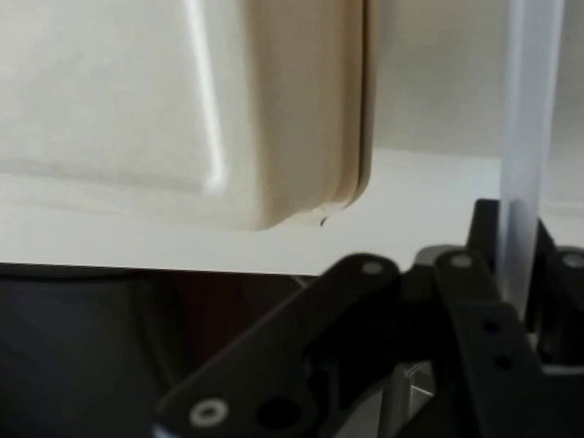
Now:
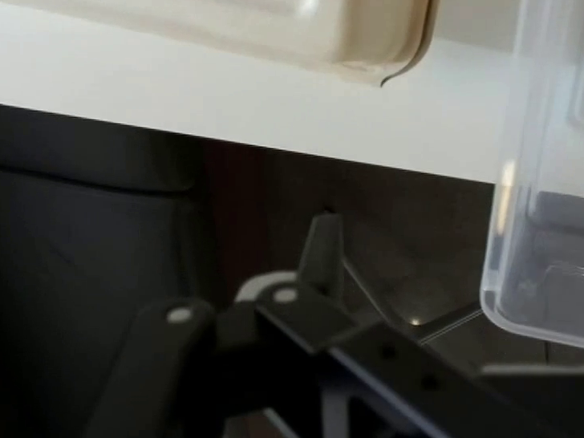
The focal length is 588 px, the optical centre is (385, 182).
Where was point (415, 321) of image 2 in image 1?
hidden
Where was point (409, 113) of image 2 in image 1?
[361, 221]
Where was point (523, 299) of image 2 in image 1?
hidden
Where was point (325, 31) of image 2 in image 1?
[244, 203]
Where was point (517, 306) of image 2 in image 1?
hidden
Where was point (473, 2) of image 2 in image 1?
[413, 105]
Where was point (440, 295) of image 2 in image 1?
hidden
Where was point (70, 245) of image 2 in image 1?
[24, 343]
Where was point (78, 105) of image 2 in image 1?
out of view
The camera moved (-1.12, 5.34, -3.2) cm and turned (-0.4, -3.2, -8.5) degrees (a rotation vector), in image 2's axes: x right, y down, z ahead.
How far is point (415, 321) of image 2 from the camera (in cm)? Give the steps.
In image 1: hidden, so can't triangulate
Depth: about 165.9 cm
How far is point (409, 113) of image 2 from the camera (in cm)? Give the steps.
In image 1: (361, 221)
Lens distortion: small
With the camera's turn undone = (361, 221) rotated by (0.4, 3.2, 8.5) degrees = (389, 215)
Disparity in y = 215 - 113 = 102 px
Pixels from centre = 215 - 182 = 33 px
Depth = (focal length * move down - pixels from centre * move ahead) / disparity = (588 * 5.34 - 33 * (-3.2)) / 102 = (3139.92 - (-105.6)) / 102 = 3245.52 / 102 = 31.8 cm
